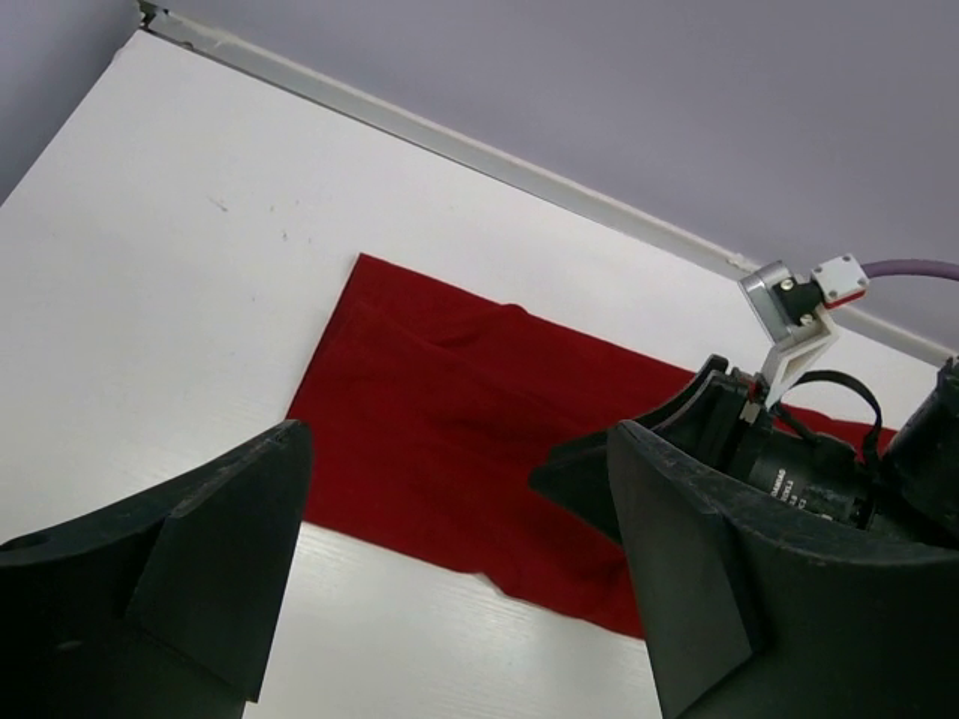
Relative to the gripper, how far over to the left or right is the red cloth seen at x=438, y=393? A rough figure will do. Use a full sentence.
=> Taken left-right from the claw, the red cloth is located 3 cm left.
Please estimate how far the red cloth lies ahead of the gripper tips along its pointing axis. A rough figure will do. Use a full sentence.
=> Along where the gripper points, the separation between its tips and the red cloth is 19 cm.
